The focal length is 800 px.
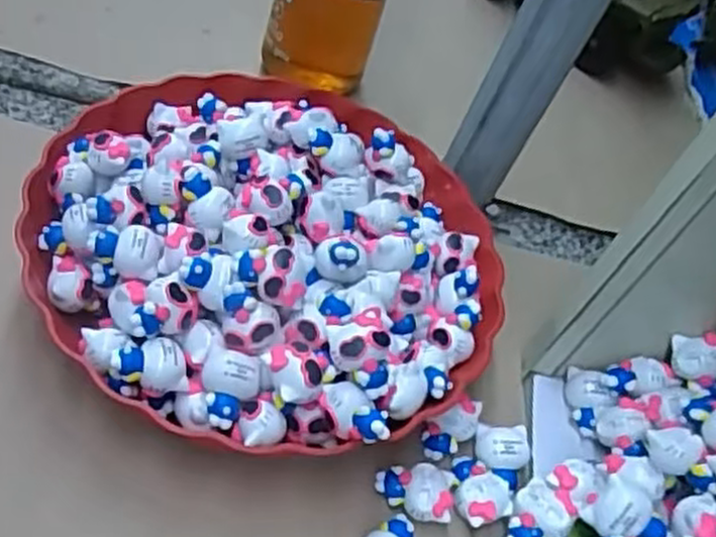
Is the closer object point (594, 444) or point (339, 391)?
point (339, 391)

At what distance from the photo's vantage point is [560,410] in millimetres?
432

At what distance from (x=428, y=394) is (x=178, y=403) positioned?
0.378ft

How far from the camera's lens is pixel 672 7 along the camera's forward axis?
63.7 centimetres

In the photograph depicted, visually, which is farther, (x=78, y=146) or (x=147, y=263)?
(x=78, y=146)

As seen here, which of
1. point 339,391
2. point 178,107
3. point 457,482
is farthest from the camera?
point 178,107

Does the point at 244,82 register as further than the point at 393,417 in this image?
Yes

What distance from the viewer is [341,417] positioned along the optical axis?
13.34 inches

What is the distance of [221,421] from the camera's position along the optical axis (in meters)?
0.333

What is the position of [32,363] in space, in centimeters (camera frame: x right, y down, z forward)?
(-15.9, 4.7, 37.3)

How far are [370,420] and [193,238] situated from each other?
11.6cm

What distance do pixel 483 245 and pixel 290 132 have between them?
0.406ft

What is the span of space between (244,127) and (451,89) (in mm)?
399

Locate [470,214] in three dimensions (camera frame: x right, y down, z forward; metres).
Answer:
(0.061, -0.031, 0.459)

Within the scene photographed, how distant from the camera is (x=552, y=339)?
1.393ft

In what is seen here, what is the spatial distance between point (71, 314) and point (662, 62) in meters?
0.509

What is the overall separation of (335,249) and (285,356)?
2.42 inches

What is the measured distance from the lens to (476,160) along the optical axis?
469 mm

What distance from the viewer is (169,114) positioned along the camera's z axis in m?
0.450

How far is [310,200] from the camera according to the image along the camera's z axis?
1.334 feet

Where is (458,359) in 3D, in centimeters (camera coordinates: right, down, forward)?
(4.8, 4.5, 40.1)

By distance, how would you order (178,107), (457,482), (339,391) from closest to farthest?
(339,391) < (457,482) < (178,107)

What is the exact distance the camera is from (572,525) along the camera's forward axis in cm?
36.7
